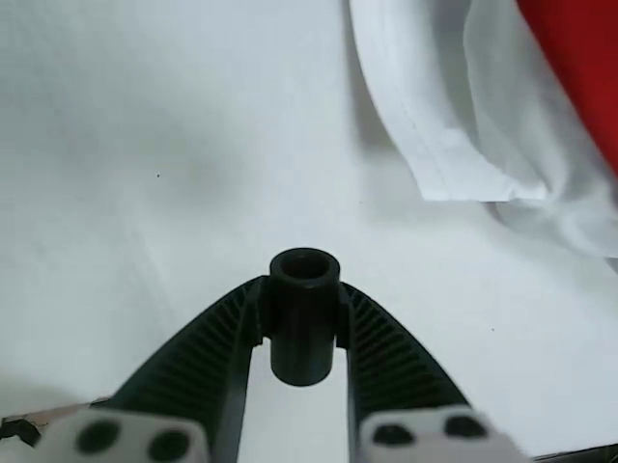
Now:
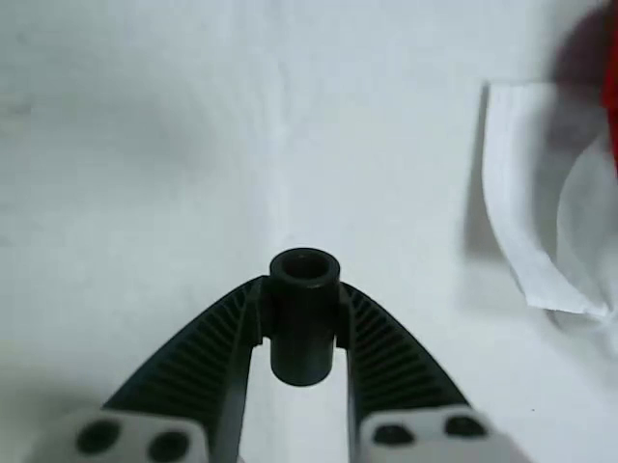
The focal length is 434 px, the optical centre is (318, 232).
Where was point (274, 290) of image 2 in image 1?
on the gripper
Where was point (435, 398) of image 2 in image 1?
on the gripper
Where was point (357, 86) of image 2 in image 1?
out of view
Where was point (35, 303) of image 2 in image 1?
out of view
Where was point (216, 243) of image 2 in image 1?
[57, 192]
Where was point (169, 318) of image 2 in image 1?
[36, 286]
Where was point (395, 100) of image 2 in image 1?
out of view
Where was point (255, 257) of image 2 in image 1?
[107, 201]
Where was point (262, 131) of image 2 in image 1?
[64, 41]
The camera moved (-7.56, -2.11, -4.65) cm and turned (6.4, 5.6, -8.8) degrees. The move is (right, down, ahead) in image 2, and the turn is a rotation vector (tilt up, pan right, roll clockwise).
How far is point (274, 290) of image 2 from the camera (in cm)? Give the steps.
Match in image 1: it moves with the camera, so can't triangulate
Estimated depth ≈ 12.9 cm
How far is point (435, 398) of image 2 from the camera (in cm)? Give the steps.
Match in image 1: it moves with the camera, so can't triangulate
Estimated depth ≈ 8.6 cm
